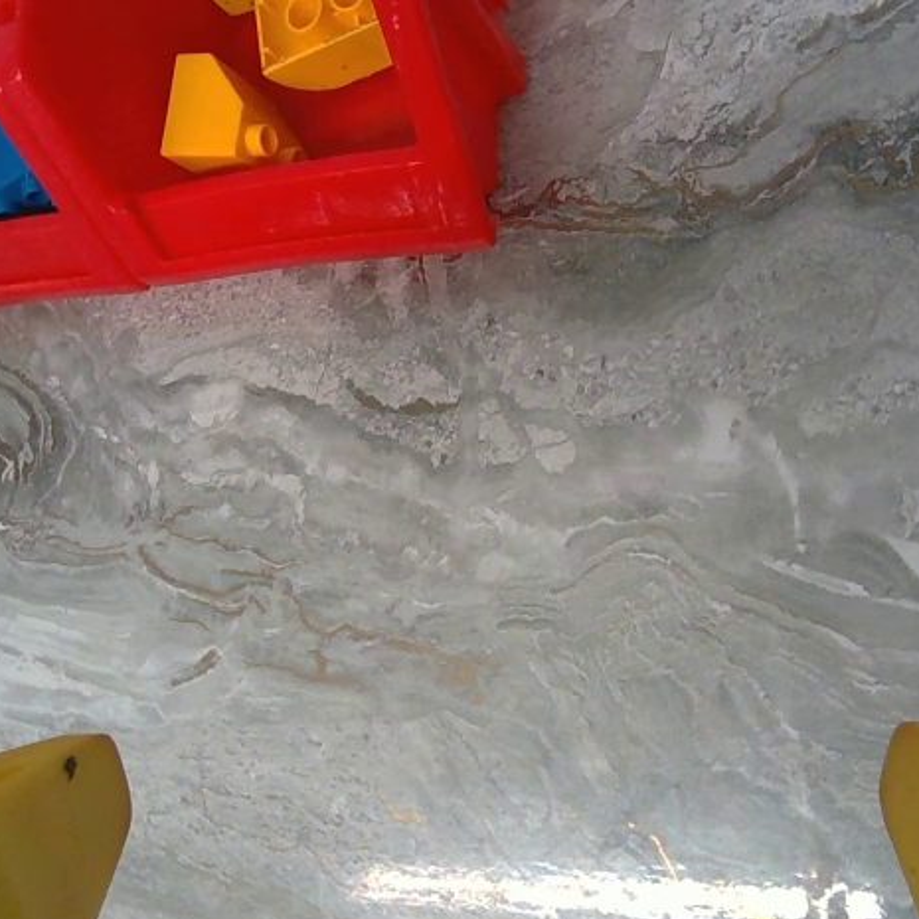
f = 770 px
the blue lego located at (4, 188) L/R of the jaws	left
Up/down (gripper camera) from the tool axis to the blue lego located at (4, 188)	up
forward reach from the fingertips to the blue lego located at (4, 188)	21.6 centimetres
